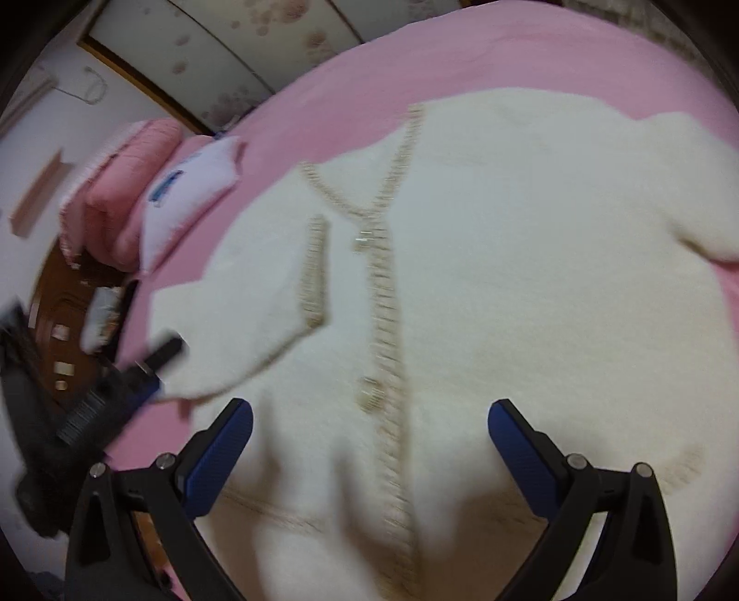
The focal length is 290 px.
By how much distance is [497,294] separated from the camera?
0.506 feet

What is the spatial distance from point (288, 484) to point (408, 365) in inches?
4.91

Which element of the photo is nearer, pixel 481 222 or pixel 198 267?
pixel 481 222

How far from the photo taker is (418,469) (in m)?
0.136

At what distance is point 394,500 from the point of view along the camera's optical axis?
0.440ft

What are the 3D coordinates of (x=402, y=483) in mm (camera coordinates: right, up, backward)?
(18, -90, -136)

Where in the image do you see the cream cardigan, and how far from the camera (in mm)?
(485,287), 160 mm

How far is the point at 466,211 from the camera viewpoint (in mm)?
186

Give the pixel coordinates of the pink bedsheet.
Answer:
(462, 56)

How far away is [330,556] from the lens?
0.455 ft

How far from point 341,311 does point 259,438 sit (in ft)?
0.409

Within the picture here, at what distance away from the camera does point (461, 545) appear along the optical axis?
10.8cm

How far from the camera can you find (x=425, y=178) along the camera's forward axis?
21.9cm

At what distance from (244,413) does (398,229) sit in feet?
0.553

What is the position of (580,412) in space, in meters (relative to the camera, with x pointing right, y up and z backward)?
(0.107, -0.047, -0.108)

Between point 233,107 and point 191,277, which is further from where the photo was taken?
point 233,107

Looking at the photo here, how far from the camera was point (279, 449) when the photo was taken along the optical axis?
19.1 centimetres

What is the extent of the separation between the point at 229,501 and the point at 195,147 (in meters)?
1.242
